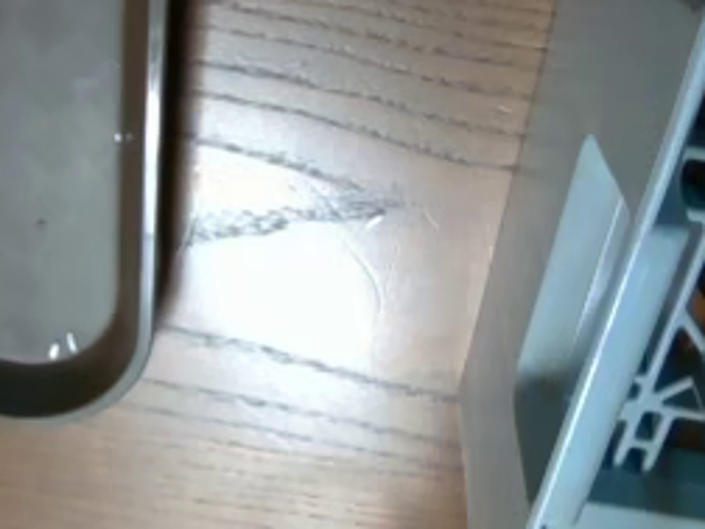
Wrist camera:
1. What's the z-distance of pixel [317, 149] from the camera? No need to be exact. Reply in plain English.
Pixel [317, 149] sits 25 centimeters from the camera.
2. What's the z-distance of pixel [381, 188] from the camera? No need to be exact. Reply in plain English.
Pixel [381, 188] sits 25 centimeters from the camera.
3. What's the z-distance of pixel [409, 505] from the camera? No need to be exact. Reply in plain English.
Pixel [409, 505] sits 31 centimeters from the camera.
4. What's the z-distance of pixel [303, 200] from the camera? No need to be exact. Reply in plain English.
Pixel [303, 200] sits 26 centimeters from the camera.
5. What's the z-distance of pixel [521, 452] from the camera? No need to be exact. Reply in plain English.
Pixel [521, 452] sits 19 centimeters from the camera.
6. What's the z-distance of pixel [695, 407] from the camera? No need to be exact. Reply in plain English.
Pixel [695, 407] sits 25 centimeters from the camera.
